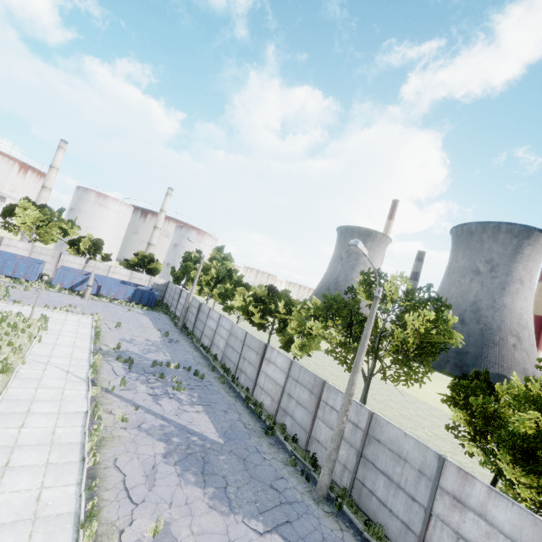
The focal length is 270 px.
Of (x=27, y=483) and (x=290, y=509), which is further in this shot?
(x=290, y=509)

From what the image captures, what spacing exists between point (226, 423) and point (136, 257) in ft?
125

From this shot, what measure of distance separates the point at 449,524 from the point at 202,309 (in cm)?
2584

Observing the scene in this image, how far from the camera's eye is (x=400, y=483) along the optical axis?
1016 cm

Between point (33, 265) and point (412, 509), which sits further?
point (33, 265)

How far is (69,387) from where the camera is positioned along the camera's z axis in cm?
1322

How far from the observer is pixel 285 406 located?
16.0m

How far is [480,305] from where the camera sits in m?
72.7

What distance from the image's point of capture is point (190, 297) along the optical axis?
3139 centimetres

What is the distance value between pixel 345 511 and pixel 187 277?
132ft

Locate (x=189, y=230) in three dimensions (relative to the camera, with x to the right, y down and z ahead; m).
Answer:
(-23.18, -11.41, 76.88)

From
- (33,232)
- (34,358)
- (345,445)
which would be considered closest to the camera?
(345,445)

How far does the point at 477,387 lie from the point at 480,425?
2726 millimetres

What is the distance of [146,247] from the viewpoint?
71250 millimetres

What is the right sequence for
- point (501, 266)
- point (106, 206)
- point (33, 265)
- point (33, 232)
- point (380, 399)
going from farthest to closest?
point (501, 266) > point (106, 206) > point (33, 232) > point (33, 265) > point (380, 399)

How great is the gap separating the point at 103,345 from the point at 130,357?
349 cm

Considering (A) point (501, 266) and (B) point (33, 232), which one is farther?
(A) point (501, 266)

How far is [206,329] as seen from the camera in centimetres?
2823

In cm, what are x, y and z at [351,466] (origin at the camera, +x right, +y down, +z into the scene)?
(350, 854, 1185)

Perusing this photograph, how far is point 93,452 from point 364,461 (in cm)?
1051

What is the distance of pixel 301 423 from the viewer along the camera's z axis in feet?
48.3

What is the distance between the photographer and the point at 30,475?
8141 millimetres

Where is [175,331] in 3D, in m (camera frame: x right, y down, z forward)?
(-10.40, 6.61, 29.58)
